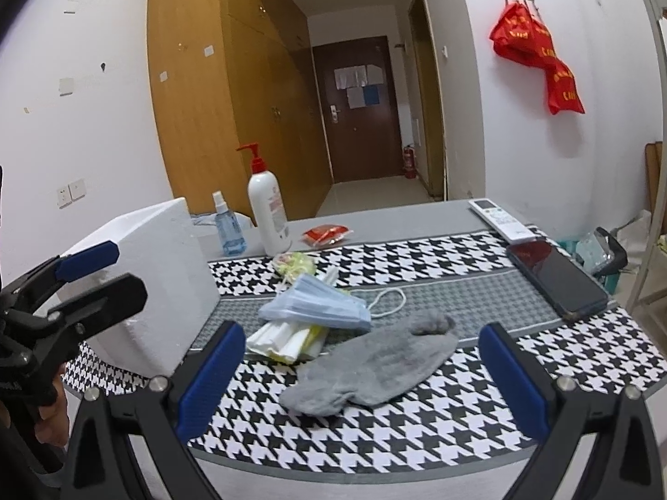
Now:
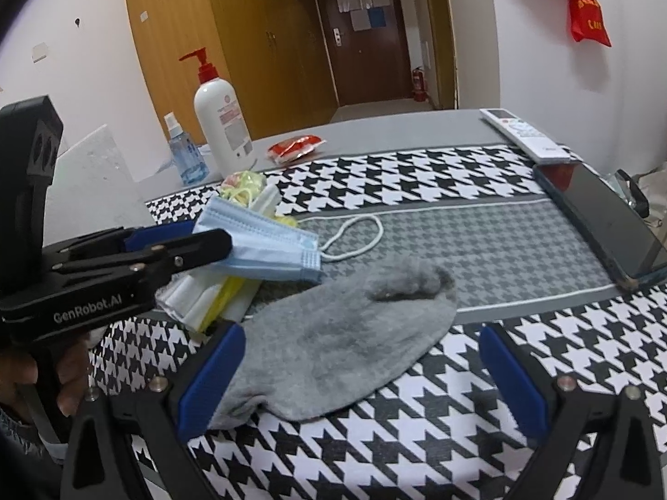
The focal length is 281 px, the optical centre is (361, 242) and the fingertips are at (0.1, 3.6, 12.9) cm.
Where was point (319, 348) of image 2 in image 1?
[380, 364]
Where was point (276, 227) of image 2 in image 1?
[341, 294]
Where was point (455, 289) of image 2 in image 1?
[456, 329]
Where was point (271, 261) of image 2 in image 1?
[342, 315]
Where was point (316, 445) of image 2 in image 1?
[385, 419]
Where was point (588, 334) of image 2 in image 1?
[541, 347]
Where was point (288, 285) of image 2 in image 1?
[348, 332]
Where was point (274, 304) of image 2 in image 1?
[345, 343]
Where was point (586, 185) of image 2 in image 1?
[544, 256]
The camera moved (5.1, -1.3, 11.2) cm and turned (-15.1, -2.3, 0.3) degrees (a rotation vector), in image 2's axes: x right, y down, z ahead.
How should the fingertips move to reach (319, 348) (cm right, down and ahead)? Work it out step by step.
Same point in image 1: (380, 364)
Lens distortion: too large to triangulate
Depth by eye ≈ 14.3 cm
Right of the camera ≈ -2.3 cm
Down from the camera ≈ 5.7 cm
From the fingertips = (right, down, depth) - fingertips = (-2.3, 5.7, 14.3) - (0.1, 3.6, 12.9) = (-2.4, 2.1, 1.4) cm
Would the fingertips close on that exact spot? no
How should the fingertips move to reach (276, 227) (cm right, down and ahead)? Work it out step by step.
Same point in image 1: (341, 294)
Lens distortion: small
Without the rotation = (341, 294) rotated by (15.1, 2.3, -0.3) degrees = (353, 219)
Shift in x = 353 - 276 = 77 px
Pixels from centre = 353 - 361 = -8 px
Depth = (focal length · move right - pixels from centre · move ahead) / shift = (281 · 5.1 - (-8) · 11.2) / 77 = (1433.1 - (-89.6)) / 77 = 1522.7 / 77 = 19.8 cm
Right of the camera ≈ -6.2 cm
Down from the camera ≈ -1.1 cm
From the fingertips = (right, down, depth) - fingertips = (-6.2, -1.1, 19.8) - (0.1, 3.6, 12.9) = (-6.3, -4.7, 6.9) cm
Would the fingertips close on that exact spot? no
